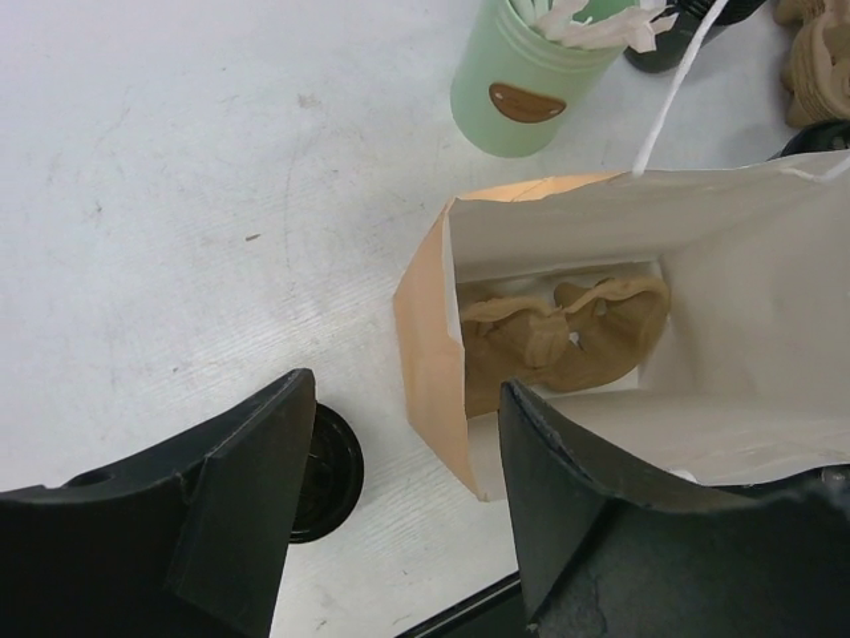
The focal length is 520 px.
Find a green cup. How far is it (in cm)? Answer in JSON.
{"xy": [518, 85], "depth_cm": 36.7}
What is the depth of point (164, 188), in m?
0.430
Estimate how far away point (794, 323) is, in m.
0.294
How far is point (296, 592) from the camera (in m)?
0.412
